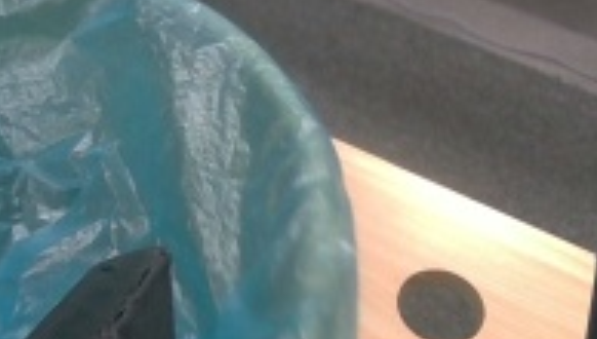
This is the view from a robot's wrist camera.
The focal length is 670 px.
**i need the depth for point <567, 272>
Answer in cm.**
39 centimetres

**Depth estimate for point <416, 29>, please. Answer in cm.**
161 centimetres

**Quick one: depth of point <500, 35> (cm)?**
161 centimetres

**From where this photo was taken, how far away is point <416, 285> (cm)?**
38 centimetres

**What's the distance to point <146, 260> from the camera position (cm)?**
10 centimetres

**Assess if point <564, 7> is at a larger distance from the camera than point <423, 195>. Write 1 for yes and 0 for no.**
1

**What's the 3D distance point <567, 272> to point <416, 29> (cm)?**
128 centimetres

